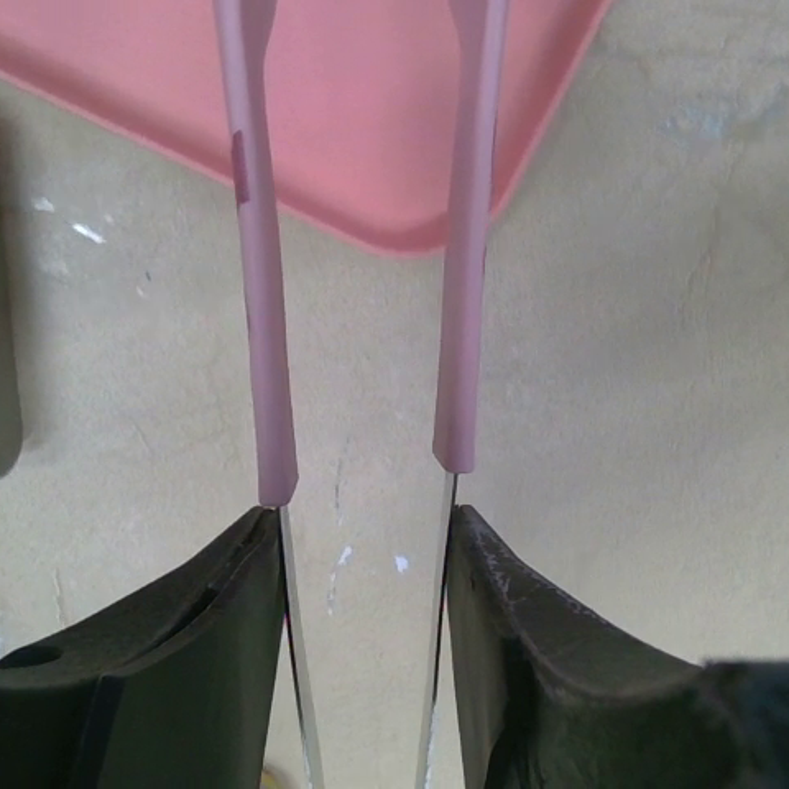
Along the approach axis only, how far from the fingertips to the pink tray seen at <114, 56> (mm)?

around 119mm

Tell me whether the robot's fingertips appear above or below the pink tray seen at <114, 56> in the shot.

below

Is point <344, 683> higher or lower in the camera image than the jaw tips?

lower

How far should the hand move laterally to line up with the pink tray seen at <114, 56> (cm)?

left 7.2cm

